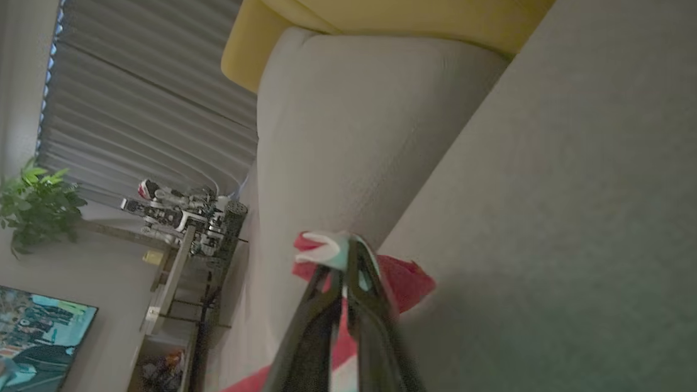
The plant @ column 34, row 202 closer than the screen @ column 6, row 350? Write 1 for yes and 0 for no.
0
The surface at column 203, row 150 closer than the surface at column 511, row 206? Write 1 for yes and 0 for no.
0
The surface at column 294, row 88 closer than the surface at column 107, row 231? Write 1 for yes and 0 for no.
1
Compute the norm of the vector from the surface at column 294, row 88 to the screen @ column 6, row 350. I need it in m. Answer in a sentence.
The distance is about 2.54 m.
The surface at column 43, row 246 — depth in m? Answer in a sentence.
It's about 2.51 m away.
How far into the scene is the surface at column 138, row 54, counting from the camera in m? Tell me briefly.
Approximately 2.82 m.
